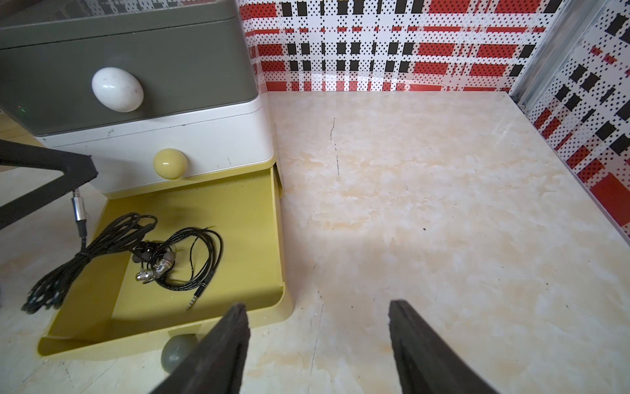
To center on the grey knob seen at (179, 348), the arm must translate left.
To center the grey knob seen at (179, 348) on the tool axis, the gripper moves 11.8 cm to the left and 10.5 cm down.
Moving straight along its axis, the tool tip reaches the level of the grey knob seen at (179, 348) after 4.9 cm.
